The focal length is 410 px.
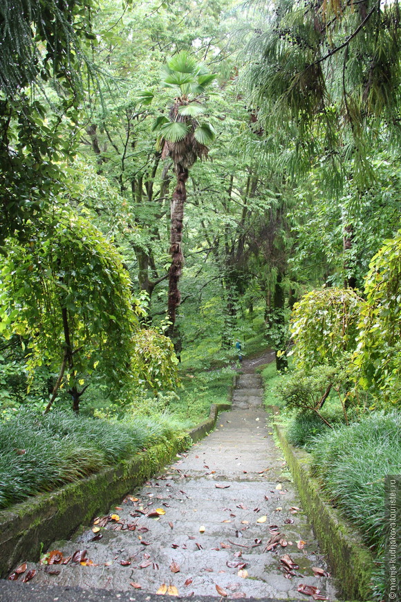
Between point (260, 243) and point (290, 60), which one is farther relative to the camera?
point (260, 243)

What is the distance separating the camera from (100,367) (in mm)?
4250

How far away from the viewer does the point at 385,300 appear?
2.88 meters

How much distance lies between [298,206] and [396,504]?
14.6 meters

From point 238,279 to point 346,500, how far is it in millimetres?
14369

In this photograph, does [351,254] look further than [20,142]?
Yes

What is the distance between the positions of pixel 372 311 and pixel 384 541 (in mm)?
1628

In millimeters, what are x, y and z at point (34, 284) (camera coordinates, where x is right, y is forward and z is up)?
(-1636, 4008, 167)

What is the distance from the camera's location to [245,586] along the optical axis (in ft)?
7.48

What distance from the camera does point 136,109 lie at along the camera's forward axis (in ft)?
40.6

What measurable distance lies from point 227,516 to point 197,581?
1.26 m

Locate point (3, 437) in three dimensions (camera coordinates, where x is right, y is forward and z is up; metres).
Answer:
(-1.52, 3.14, -1.05)

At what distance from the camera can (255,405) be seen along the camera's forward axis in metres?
14.8

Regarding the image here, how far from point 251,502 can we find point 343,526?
175 centimetres

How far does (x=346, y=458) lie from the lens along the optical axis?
2.95 meters

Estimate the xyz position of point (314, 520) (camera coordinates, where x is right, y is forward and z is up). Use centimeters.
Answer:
(88, 317, -171)

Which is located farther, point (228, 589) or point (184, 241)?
point (184, 241)

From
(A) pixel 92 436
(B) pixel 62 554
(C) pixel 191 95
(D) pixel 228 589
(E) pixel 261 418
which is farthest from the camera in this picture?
(E) pixel 261 418

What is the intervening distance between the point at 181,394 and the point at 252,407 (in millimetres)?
2594

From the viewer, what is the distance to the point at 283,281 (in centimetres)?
1597

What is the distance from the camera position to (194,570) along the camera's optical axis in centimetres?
253

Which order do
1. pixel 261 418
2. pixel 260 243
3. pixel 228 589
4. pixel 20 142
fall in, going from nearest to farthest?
pixel 228 589
pixel 20 142
pixel 261 418
pixel 260 243

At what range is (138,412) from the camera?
6922 millimetres
